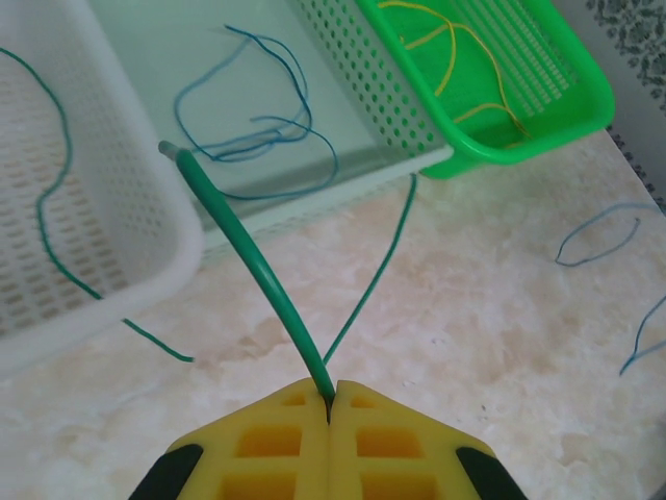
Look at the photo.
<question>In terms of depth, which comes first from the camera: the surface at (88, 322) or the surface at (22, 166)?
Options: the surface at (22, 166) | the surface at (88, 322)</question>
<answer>the surface at (88, 322)</answer>
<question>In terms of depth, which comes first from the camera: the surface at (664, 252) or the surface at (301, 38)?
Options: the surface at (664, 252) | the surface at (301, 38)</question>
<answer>the surface at (301, 38)</answer>
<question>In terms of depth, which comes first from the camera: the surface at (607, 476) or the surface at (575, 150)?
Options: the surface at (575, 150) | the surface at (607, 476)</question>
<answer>the surface at (607, 476)</answer>
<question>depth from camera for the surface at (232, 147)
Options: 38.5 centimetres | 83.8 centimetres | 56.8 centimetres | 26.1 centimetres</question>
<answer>38.5 centimetres</answer>
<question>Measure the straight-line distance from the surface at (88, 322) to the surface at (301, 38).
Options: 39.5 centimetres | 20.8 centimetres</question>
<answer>39.5 centimetres</answer>
